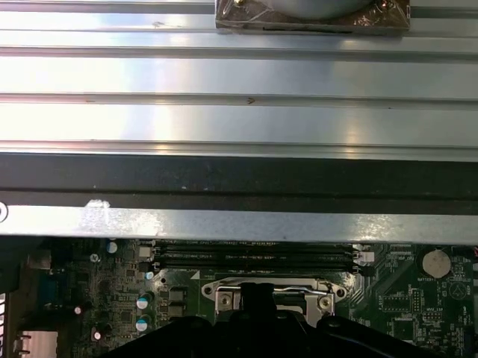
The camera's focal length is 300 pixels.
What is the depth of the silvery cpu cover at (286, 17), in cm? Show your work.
True size ~ 15.9 cm
Endpoints: (216, 17), (409, 17)
Size in the image = 409 - 216 = 193 px
Distance = focal length * true size / size in the image = 300 * 15.9 / 193 = 24.7 cm
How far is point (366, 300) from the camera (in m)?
0.210
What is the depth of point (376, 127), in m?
0.246
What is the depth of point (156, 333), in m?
0.098
